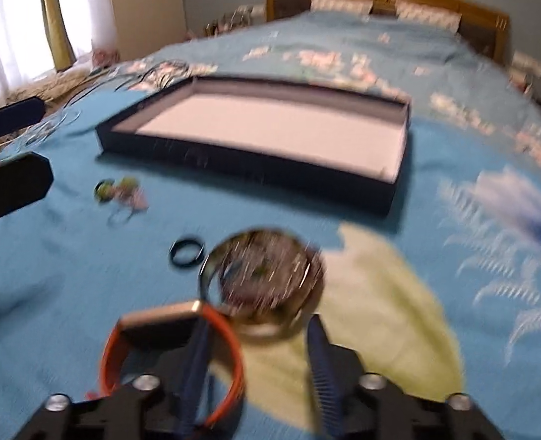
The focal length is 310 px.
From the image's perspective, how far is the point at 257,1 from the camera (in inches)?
83.06

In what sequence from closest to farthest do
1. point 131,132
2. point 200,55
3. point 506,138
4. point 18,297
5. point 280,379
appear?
point 280,379 → point 18,297 → point 131,132 → point 506,138 → point 200,55

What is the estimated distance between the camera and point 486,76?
106.4 centimetres

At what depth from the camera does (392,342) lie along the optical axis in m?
0.131

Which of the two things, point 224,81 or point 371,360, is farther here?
point 224,81

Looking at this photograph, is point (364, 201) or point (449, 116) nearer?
point (364, 201)

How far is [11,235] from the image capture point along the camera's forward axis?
200 millimetres

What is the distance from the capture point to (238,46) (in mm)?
1103

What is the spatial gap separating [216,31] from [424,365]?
2.728 metres

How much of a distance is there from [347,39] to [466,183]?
1.176m

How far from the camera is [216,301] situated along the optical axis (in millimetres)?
150

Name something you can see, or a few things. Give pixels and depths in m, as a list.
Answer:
- bed (57, 285): 0.162 m
- orange watch (116, 354): 0.123 m
- open box (245, 166): 0.226 m

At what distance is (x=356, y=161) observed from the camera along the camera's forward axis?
0.254 m

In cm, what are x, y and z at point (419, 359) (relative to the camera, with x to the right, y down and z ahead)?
(7.2, 6.5, 12.2)

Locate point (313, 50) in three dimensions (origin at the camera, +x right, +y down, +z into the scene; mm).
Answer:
(134, -516, 816)

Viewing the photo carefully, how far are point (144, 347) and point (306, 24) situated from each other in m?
1.901

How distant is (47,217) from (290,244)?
0.214 meters

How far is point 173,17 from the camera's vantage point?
2.341 meters
